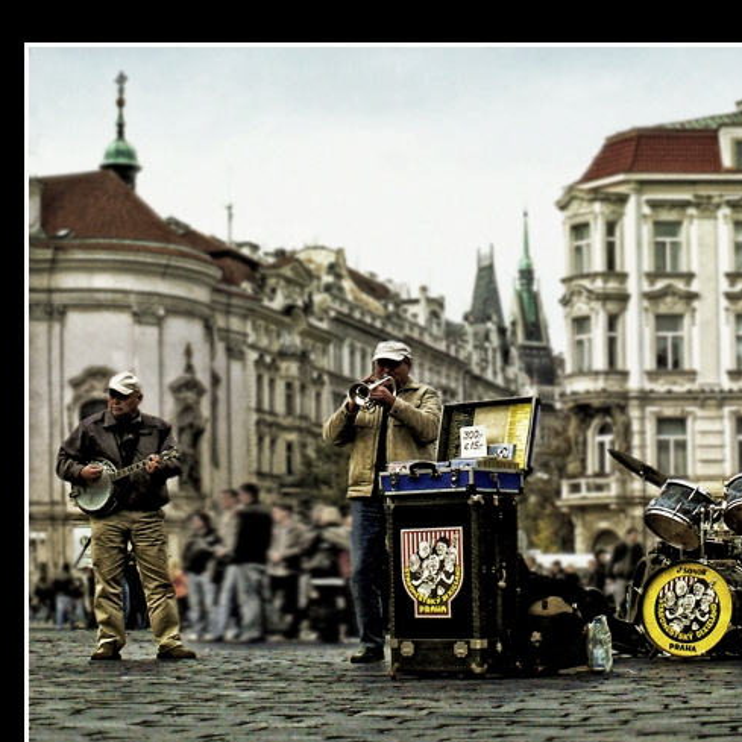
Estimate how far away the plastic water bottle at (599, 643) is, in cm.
885.2
